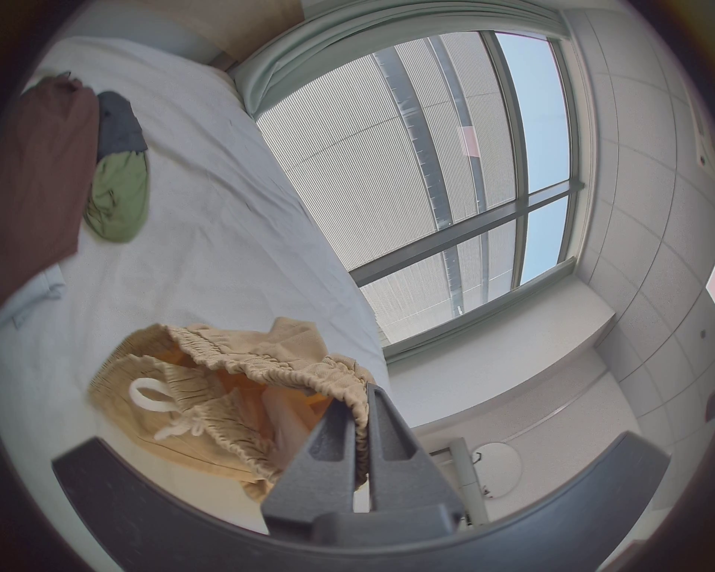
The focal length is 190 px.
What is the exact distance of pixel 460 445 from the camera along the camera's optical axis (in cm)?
160.0

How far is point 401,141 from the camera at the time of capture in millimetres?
1003

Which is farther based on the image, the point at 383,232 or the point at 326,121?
the point at 383,232

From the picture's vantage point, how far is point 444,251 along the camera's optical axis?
4.820 ft

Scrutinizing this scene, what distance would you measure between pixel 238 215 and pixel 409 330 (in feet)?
6.327

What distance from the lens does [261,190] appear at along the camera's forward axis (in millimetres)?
591

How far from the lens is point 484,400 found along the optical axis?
1435 mm

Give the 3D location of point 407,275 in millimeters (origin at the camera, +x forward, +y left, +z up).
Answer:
(1563, -413, 94)

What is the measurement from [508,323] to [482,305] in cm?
37.7

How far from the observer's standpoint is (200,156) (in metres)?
0.328

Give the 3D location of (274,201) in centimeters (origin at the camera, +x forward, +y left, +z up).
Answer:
(67.3, 31.7, 32.8)

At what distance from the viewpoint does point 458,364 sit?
69.03 inches

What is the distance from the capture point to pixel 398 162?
3.573 ft

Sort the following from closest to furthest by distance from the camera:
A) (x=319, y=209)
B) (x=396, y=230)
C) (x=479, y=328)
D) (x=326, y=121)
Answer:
1. (x=326, y=121)
2. (x=319, y=209)
3. (x=396, y=230)
4. (x=479, y=328)

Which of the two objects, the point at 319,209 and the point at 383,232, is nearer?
the point at 319,209

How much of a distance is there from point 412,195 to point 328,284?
89.4 cm

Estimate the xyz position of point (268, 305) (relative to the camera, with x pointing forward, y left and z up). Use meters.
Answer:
(0.425, 0.207, -0.044)

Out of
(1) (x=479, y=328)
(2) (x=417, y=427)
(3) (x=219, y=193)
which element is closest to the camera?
(3) (x=219, y=193)

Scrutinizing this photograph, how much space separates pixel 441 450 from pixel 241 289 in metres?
2.550

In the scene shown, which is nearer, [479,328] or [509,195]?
[509,195]

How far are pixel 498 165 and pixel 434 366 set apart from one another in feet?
6.338

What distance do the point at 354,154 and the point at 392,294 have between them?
1.131 metres

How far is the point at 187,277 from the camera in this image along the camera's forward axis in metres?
0.249
